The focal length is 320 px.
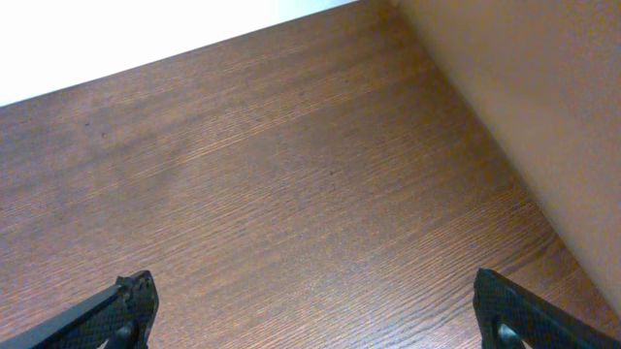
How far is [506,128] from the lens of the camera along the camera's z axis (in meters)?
0.378

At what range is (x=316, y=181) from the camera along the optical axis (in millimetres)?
357

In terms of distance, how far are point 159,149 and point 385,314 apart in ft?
0.983

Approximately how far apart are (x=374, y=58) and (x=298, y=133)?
158mm

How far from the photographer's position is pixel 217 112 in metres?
0.377

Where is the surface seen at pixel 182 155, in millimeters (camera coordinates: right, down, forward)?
(-141, -20, 354)

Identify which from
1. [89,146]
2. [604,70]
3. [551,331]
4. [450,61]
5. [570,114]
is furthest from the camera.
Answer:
[450,61]

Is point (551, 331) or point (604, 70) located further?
point (604, 70)

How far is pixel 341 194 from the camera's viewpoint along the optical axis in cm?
35.4

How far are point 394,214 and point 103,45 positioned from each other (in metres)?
0.373

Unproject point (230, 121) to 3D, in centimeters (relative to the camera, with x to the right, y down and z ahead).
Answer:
(-9.2, -6.1, 37.4)

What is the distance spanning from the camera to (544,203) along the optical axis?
1.205 feet

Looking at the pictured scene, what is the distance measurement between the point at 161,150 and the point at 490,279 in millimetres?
349

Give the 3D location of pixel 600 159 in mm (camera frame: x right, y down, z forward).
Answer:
(277, -13, 295)

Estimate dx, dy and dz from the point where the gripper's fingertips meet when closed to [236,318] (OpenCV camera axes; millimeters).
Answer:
(-68, 104, 205)

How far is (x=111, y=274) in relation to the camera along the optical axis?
304mm

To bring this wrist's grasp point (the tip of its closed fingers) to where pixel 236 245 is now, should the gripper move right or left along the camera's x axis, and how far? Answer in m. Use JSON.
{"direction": "left", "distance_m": 0.073}

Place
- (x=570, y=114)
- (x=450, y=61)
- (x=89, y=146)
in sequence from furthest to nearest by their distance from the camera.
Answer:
(x=450, y=61) → (x=89, y=146) → (x=570, y=114)

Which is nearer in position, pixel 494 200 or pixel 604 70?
pixel 604 70

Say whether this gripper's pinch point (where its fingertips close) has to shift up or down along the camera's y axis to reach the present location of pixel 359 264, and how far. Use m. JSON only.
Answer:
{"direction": "down", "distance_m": 0.060}

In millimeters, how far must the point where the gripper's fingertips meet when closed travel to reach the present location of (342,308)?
241

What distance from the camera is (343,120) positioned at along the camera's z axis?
389mm

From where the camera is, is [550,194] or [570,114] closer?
[570,114]

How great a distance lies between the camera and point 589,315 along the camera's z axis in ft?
1.083

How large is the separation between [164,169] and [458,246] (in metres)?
0.335

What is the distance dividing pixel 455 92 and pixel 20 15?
480mm

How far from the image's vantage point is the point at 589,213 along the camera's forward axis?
324mm
